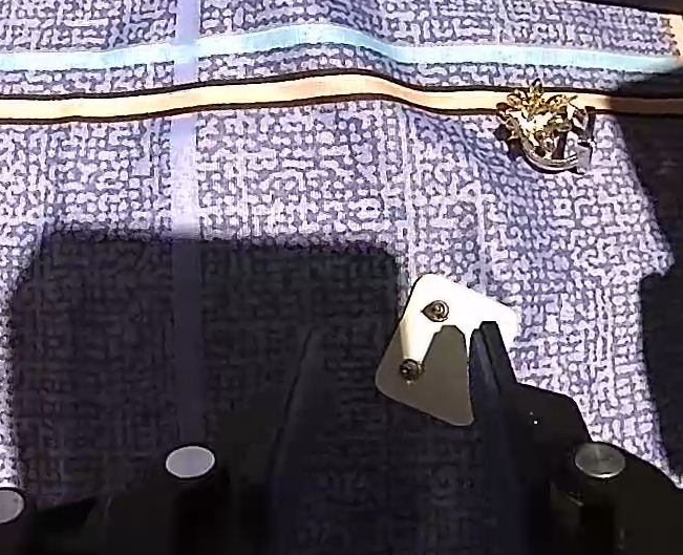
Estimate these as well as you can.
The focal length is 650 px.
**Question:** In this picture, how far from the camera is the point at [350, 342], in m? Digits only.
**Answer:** 0.148

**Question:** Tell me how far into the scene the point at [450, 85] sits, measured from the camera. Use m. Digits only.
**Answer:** 0.158

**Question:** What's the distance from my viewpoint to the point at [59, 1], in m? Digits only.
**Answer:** 0.150

